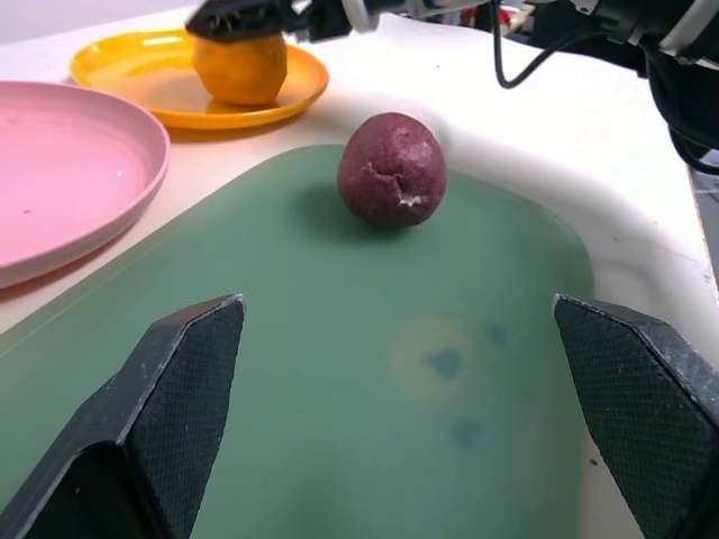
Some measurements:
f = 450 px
Prompt: Which of the maroon ball at pixel (392, 168) or the orange ball at pixel (240, 67) could a straight wire from the camera reach using the shorter length?
(A) the orange ball
(B) the maroon ball
Response: (B)

Prompt: Would turning the camera to the left make the orange ball at pixel (240, 67) drift toward the edge of the frame?
(A) yes
(B) no
Response: (B)

Prompt: Which vertical line of a 3x3 composition grid lies closer to the orange ball at pixel (240, 67): right or left?
(A) left
(B) right
Response: (A)

Prompt: Under the rule 'ignore the orange ball at pixel (240, 67) unless it is the nearer of it and the maroon ball at pixel (392, 168) to the lens', is the orange ball at pixel (240, 67) ignored?
(A) no
(B) yes
Response: (B)

